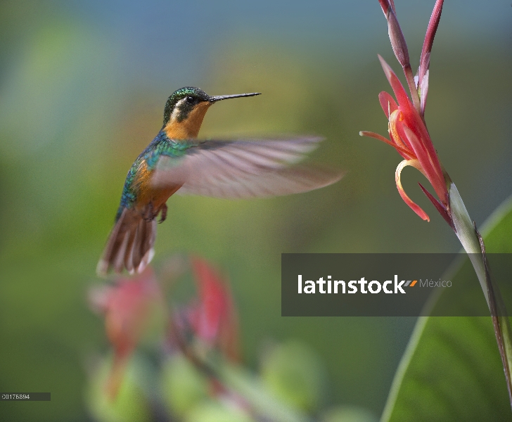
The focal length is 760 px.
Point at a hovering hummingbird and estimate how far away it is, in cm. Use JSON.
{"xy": [200, 175], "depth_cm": 28.2}
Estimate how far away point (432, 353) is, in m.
0.266
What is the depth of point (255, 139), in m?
0.251
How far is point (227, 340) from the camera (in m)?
0.412
